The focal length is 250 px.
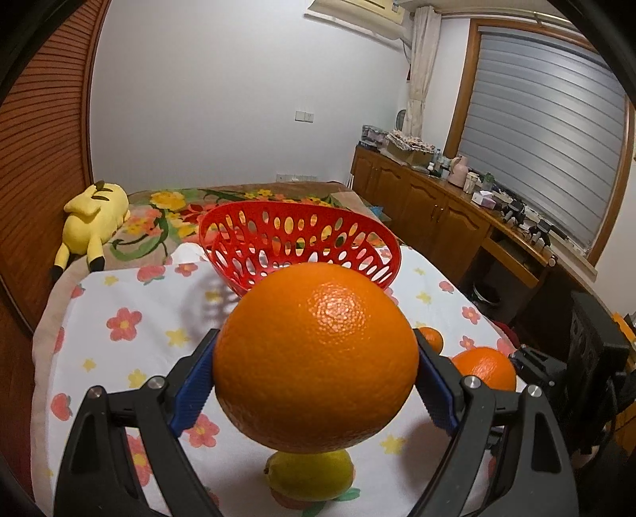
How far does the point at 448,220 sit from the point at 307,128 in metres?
1.437

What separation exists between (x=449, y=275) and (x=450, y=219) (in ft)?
1.212

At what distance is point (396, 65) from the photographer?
176.2cm

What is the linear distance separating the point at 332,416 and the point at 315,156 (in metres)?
2.356

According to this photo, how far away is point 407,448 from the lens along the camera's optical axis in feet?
0.614

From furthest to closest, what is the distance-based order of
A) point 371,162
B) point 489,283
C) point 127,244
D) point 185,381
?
point 371,162
point 489,283
point 127,244
point 185,381

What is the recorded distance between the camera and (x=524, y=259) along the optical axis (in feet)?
3.331

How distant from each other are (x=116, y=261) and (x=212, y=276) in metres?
0.599

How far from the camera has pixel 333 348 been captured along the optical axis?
7.3 cm

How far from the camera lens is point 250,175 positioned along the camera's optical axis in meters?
2.035

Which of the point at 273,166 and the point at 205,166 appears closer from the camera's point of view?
the point at 205,166

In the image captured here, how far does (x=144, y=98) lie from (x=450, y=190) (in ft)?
7.784

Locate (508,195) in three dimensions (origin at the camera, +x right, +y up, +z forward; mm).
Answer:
(1423, 505, 1336)

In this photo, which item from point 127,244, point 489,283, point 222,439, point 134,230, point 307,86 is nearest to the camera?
point 222,439

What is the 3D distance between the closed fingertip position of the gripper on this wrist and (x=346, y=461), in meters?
0.118

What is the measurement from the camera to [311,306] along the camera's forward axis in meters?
0.080

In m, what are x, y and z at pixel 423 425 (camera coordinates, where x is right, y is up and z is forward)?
(0.121, -0.181, 0.211)

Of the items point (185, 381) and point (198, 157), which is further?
point (198, 157)

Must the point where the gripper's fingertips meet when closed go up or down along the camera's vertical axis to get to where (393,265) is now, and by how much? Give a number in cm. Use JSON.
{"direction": "up", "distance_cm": 3.4}

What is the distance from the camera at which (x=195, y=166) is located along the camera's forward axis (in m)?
1.762

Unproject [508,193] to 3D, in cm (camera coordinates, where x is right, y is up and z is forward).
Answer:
(142.8, 53.0, 134.6)

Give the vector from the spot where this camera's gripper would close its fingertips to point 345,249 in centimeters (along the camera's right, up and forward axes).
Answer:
(4.6, 5.9, 25.1)

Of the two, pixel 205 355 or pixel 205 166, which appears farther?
pixel 205 166

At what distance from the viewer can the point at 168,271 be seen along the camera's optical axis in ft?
1.080

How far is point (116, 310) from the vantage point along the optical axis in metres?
0.245

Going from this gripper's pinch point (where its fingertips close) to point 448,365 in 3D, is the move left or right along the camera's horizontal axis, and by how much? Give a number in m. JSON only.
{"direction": "right", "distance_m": 0.052}

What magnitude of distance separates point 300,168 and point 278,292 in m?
2.293
